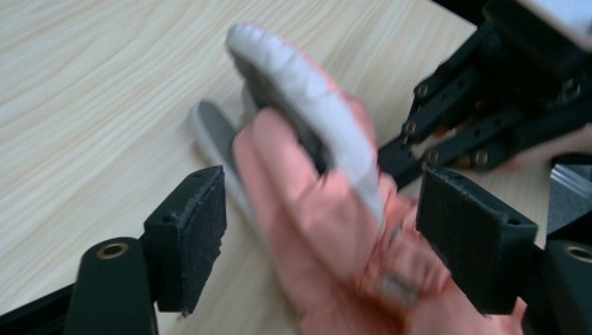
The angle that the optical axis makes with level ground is 59°.
